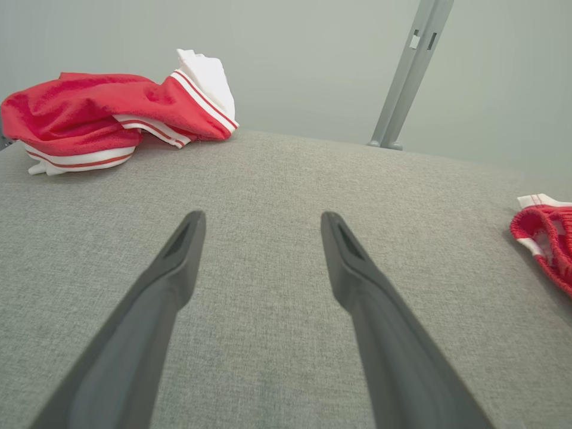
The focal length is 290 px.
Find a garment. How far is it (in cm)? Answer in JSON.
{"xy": [77, 118], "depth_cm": 24.5}
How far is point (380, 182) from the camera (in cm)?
30.0
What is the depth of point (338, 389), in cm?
14.6
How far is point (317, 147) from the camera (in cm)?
36.3
